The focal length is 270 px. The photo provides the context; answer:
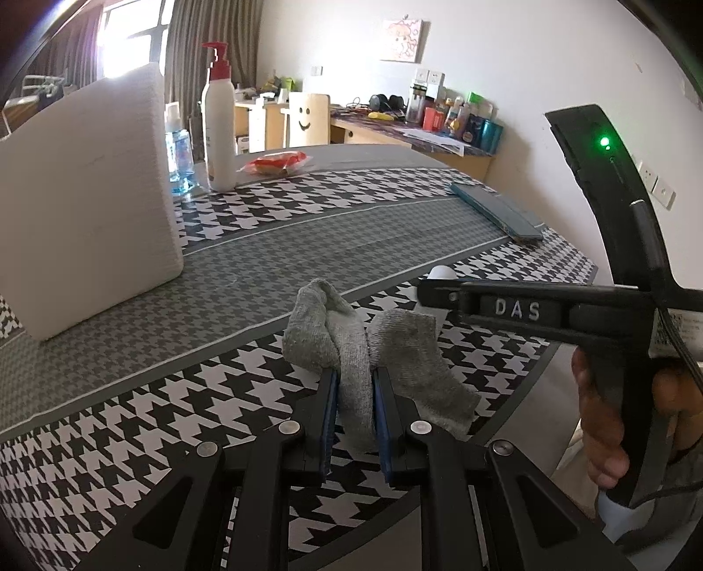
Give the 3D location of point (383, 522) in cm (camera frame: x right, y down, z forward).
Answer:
(1.4, 9.9, 9.3)

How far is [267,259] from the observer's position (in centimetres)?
20.7

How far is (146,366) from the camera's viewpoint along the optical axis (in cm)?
12.6

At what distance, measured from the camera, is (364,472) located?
111 millimetres

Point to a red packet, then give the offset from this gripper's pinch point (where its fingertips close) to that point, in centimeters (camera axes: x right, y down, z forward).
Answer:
[276,163], offset (-10.6, -23.1, 19.6)

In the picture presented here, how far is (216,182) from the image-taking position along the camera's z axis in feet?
0.915

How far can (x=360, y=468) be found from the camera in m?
0.112

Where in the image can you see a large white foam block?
(83, 219)

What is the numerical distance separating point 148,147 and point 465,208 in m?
0.377

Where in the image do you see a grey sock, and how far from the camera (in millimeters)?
(351, 351), 124 millimeters

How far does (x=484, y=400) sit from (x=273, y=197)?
0.953 ft

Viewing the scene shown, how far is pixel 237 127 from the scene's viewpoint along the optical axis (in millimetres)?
1930

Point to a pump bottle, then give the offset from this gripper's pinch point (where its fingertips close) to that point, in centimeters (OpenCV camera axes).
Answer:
[217, 127], offset (-15.5, -23.9, 10.1)

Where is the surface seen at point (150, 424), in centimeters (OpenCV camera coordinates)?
(-10.8, 6.4, 10.4)

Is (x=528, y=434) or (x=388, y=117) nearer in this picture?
(x=528, y=434)

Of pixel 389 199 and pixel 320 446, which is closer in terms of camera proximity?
pixel 320 446

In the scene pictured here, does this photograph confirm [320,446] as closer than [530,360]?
Yes

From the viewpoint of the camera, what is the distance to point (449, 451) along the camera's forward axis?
0.064m

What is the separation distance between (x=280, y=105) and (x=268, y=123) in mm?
150

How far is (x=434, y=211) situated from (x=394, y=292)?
0.580 ft

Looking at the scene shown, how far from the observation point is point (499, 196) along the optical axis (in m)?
0.442
